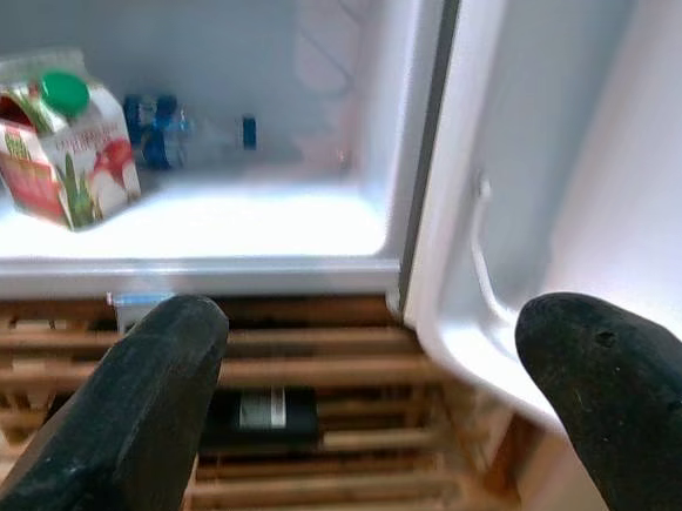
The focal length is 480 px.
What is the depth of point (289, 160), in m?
0.484
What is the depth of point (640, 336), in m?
0.072
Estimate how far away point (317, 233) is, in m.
0.373
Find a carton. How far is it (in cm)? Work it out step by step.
Position in the image: (52, 123)
Endpoints: (35, 53), (78, 228)
Size in pixels = √((78 − 35)² + (228 − 53)²) = 180 px
Real size ≈ 12.0 cm
Distance from the camera = focal length × real size / size in pixels = 480 × 12.0 / 180 = 32.0 cm
